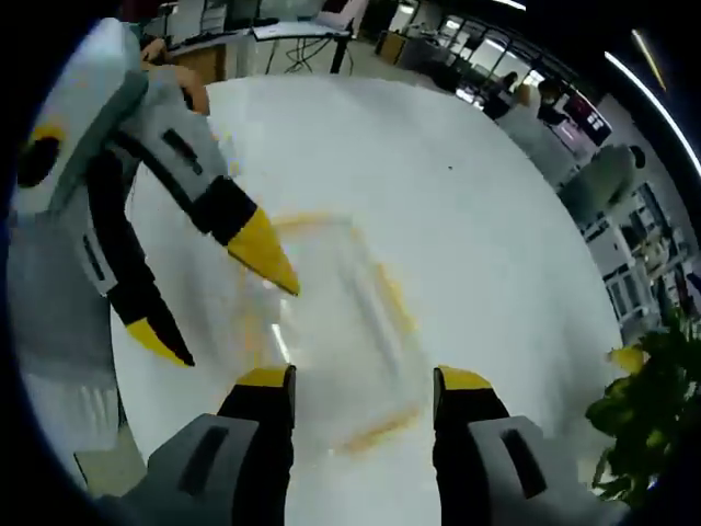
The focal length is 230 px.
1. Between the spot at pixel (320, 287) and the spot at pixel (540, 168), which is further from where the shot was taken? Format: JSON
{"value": "spot at pixel (540, 168)"}
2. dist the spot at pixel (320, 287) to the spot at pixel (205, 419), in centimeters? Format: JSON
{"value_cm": 19.0}
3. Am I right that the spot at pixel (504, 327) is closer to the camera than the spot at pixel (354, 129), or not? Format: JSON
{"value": true}
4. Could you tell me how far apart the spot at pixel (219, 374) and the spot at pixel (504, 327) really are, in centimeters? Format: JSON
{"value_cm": 34.9}
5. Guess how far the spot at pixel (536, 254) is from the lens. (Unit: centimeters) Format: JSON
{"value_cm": 37.5}
